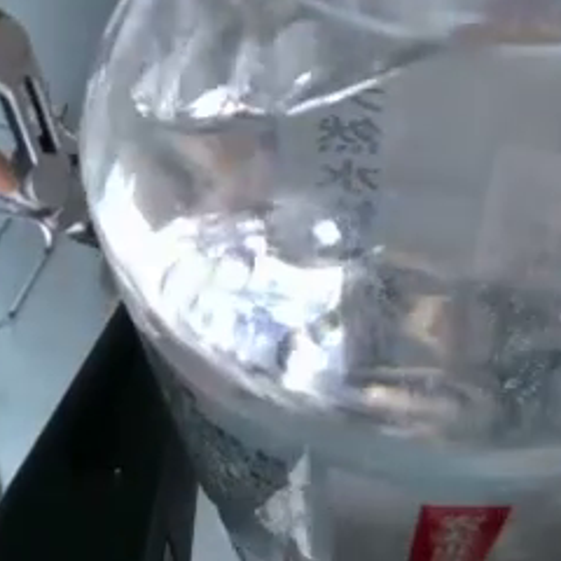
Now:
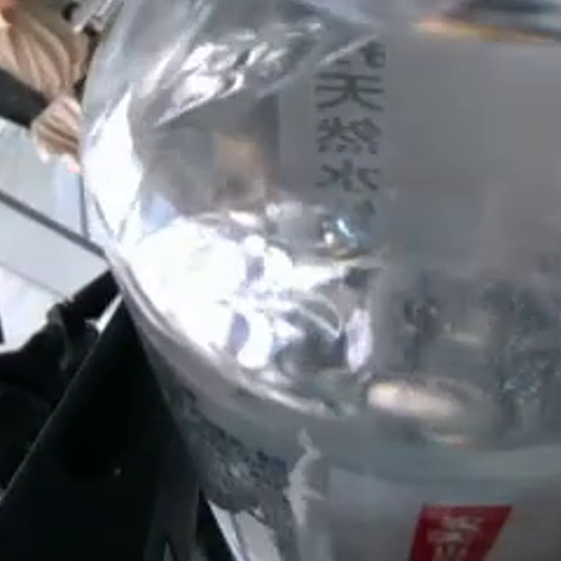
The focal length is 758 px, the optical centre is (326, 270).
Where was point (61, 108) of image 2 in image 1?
out of view
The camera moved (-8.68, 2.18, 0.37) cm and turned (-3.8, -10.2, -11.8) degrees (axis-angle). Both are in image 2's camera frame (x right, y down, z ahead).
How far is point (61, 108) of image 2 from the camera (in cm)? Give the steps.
Same point in image 1: out of view, so can't triangulate
Depth by eye ≈ 217.6 cm
